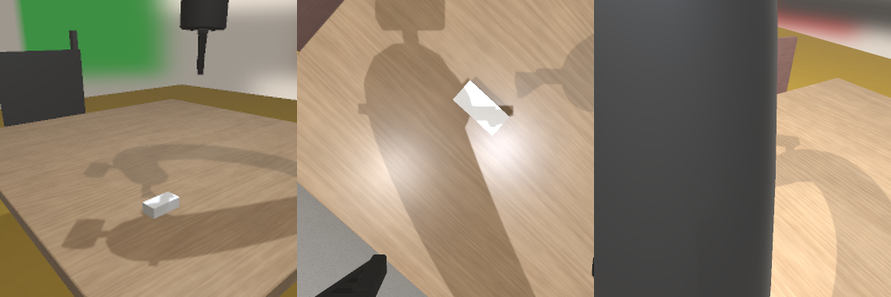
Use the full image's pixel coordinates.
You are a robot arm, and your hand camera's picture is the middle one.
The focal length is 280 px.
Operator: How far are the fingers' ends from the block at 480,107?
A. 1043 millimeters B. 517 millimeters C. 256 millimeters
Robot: C.
